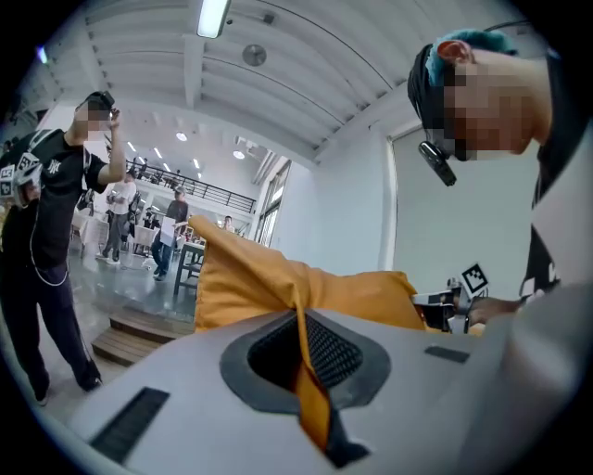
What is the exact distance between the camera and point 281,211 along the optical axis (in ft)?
9.759

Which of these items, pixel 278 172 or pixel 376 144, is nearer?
pixel 376 144

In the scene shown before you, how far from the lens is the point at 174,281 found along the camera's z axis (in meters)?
2.051

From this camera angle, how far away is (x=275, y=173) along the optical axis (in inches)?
228.28

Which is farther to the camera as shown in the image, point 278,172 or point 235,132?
point 278,172

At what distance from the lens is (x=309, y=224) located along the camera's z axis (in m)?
1.822

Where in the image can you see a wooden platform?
(139, 334)

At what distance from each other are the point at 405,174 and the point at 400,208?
32.6 centimetres

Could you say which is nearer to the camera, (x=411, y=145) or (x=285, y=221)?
(x=411, y=145)

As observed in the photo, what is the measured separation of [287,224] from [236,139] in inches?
174.05

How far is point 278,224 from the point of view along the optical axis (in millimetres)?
2928

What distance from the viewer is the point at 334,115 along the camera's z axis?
4.368 ft

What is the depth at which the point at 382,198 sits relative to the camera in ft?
3.123

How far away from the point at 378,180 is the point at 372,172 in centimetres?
13.0

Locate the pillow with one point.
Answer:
(278, 283)

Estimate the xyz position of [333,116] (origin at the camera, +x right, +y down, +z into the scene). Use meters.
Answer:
(0.431, -1.492, 1.346)

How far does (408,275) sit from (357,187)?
0.866m

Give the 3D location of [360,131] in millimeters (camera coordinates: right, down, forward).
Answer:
(729, -1246, 1293)

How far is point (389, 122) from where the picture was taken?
3.338 ft
